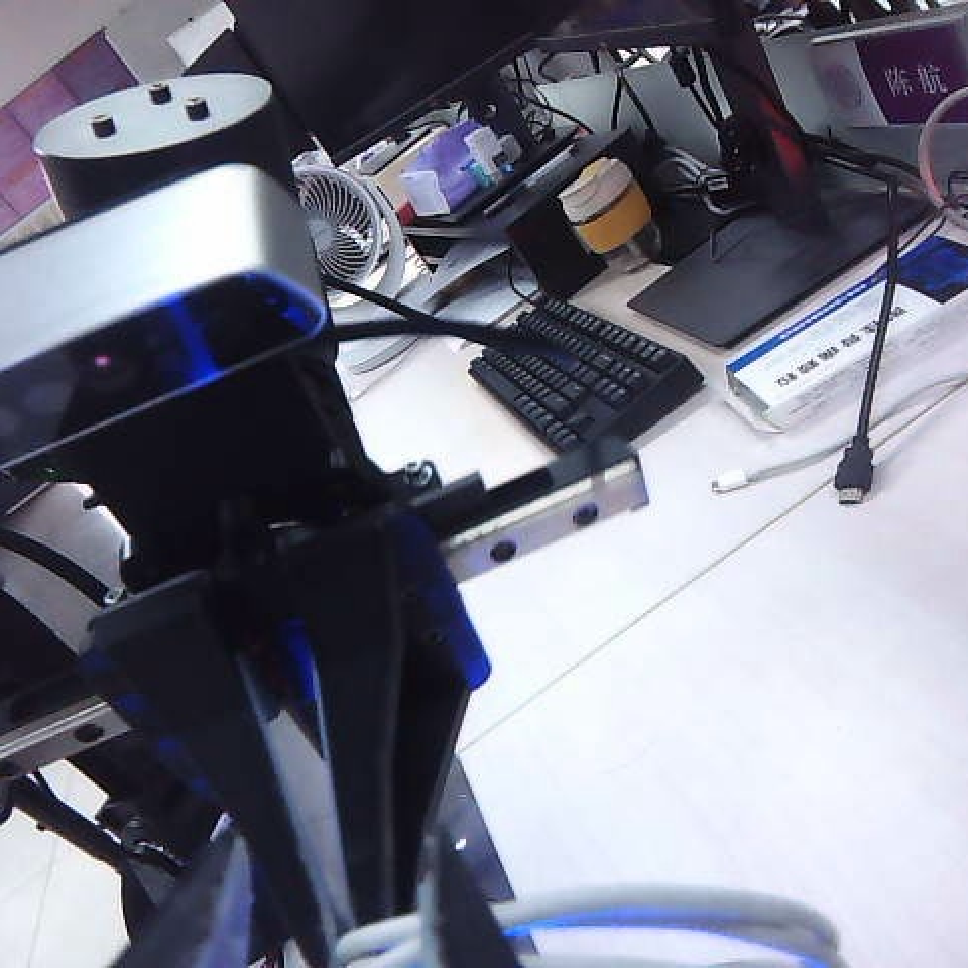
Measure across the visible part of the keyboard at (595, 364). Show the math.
Physical size ≈ 12.7 cm
Edge pixels: (531, 429), (630, 330)
Size in pixels = √((630 − 531)² + (429 − 330)²) = 140 px
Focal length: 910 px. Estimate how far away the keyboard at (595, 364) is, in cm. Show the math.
Distance = focal length × physical size / size in pixels = 910 × 12.7 / 140 = 82.5 cm
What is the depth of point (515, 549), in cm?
20.6
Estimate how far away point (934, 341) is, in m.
0.640
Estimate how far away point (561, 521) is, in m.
0.205
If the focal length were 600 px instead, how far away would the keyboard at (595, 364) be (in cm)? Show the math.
Distance = focal length × physical size / size in pixels = 600 × 12.7 / 140 = 54.4 cm
